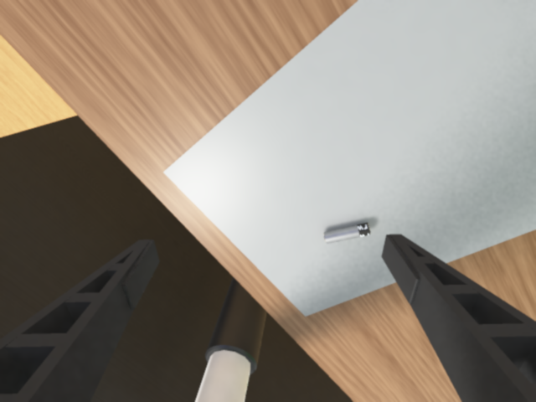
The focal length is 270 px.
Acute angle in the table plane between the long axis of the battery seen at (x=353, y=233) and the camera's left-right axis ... 22 degrees
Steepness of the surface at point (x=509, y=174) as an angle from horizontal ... 0 degrees
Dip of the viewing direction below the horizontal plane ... 59 degrees
